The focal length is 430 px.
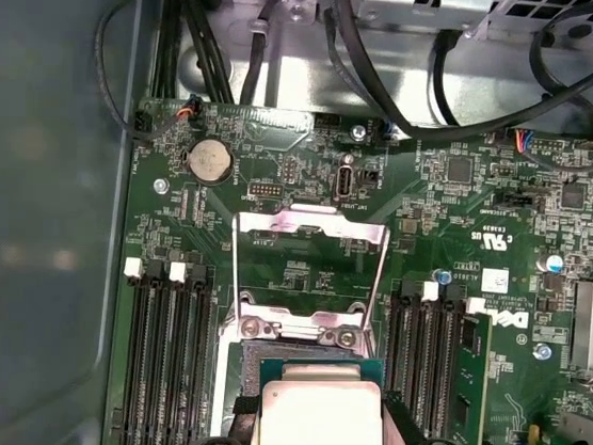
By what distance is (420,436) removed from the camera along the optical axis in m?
0.12

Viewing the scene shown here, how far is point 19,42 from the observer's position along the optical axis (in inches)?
5.03

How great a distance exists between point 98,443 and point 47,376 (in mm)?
67

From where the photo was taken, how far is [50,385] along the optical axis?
0.16 meters

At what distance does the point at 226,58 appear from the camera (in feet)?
0.76

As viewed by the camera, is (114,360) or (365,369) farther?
(114,360)

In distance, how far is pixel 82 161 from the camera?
17.0 centimetres

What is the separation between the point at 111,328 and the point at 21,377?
6.3cm

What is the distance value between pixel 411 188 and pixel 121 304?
15.3 centimetres

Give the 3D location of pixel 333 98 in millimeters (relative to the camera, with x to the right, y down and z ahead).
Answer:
(20, -66, 228)

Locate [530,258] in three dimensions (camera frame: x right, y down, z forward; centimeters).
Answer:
(11.6, 1.8, 20.8)

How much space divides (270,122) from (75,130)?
0.291ft

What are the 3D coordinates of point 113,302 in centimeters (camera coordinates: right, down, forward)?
(-8.9, 3.9, 20.4)

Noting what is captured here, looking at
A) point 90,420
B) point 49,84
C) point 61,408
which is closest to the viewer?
point 49,84

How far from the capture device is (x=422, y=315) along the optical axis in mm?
201

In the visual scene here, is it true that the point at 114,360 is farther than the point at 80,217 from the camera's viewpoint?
Yes

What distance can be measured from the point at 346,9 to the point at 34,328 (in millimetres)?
154

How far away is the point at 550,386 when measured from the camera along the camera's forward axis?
0.667 feet

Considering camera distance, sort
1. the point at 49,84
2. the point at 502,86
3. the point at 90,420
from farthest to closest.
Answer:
the point at 502,86
the point at 90,420
the point at 49,84

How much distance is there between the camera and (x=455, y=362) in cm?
19.7

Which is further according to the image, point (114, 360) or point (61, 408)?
point (114, 360)

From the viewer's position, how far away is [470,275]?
0.21m

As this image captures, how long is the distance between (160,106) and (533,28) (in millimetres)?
201
